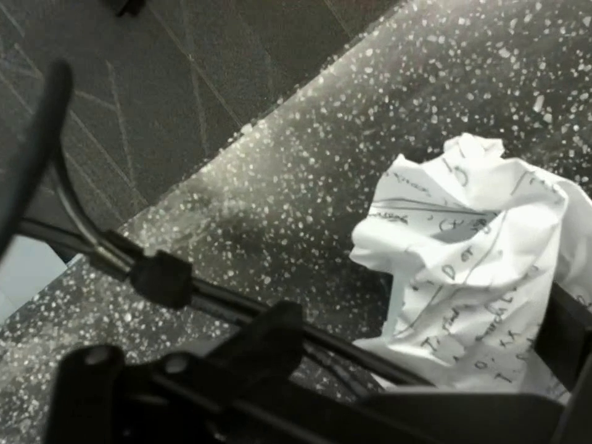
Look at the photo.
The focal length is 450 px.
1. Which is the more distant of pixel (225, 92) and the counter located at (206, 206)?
Pixel (225, 92).
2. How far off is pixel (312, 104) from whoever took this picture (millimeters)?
About 170 millimeters.
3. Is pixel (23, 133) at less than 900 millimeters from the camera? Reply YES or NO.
NO.
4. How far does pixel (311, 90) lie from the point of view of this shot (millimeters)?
About 169 millimeters.
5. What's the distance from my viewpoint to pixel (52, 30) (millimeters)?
About 1031 millimeters.
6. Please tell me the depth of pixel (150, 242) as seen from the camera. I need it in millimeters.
About 193 millimeters.
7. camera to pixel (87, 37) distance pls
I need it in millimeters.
About 1024 millimeters.
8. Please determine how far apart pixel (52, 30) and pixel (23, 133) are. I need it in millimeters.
About 255 millimeters.
